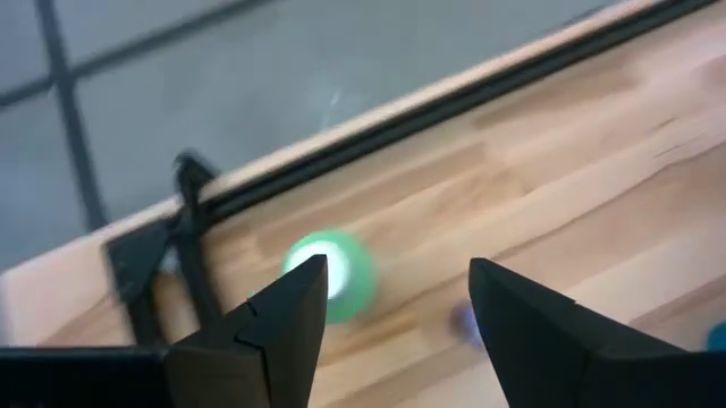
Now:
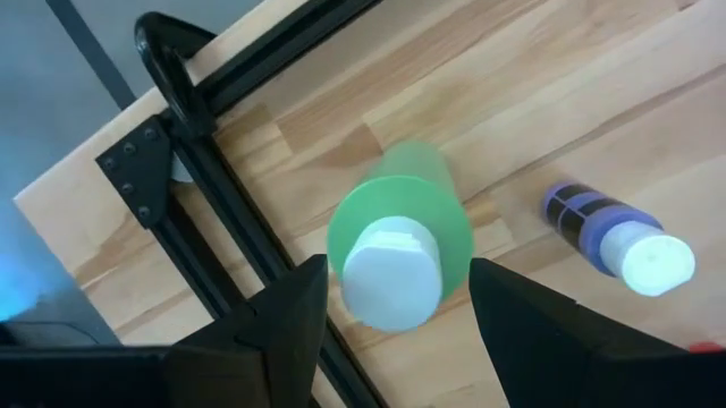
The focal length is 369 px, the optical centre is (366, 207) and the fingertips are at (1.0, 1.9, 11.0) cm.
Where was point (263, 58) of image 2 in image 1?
[256, 189]
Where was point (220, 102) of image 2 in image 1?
[215, 215]
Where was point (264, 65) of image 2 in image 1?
[254, 194]
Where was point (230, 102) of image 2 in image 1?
[221, 217]
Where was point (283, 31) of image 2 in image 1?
[277, 174]
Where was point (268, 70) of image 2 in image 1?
[256, 198]
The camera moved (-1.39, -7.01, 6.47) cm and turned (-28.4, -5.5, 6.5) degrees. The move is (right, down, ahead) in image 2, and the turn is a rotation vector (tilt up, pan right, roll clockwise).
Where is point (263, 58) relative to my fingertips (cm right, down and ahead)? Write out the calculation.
Same point in image 1: (256, 189)
Lens distortion: small
Corrected for the turn = (256, 189) rotated by (28.4, 5.5, -6.5) degrees = (268, 1)
Shift in y = 1 - 58 = -57 px
Pixels from centre = 1 - 207 = -206 px
Depth = (focal length * move down - pixels from centre * move ahead) / shift = (369 * (-7.01) - (-206) * 6.47) / (-57) = (-2586.69 - (-1332.82)) / (-57) = -1253.87 / (-57) = 22.0 cm
Right of the camera = (x - centre x) * depth / focal length = (263 - 366) * 22.0 / 369 = -6.1 cm
Down from the camera = (y - centre y) * depth / focal length = (58 - 207) * 22.0 / 369 = -8.9 cm
From the fingertips = (right, down, depth) - fingertips = (-6.1, -8.9, 22.0) - (1.0, 1.9, 11.0) = (-7.1, -10.8, 11.0) cm
Is that point where the fingertips would close? no
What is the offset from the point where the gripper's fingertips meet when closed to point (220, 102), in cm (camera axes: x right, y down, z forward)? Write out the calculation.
Same point in image 1: (215, 215)
Lens distortion: small
Corrected for the turn = (215, 215) rotated by (28.4, 5.5, -6.5) degrees = (233, 39)
Shift in y = 39 - 102 = -63 px
Pixels from centre = 39 - 207 = -168 px
Depth = (focal length * move down - pixels from centre * move ahead) / shift = (369 * (-7.01) - (-168) * 6.47) / (-63) = (-2586.69 - (-1086.96)) / (-63) = -1499.73 / (-63) = 23.8 cm
Right of the camera = (x - centre x) * depth / focal length = (220 - 366) * 23.8 / 369 = -9.4 cm
Down from the camera = (y - centre y) * depth / focal length = (102 - 207) * 23.8 / 369 = -6.8 cm
From the fingertips = (right, down, depth) - fingertips = (-9.4, -6.8, 23.8) - (1.0, 1.9, 11.0) = (-10.4, -8.7, 12.8) cm
Is that point where the fingertips would close? no
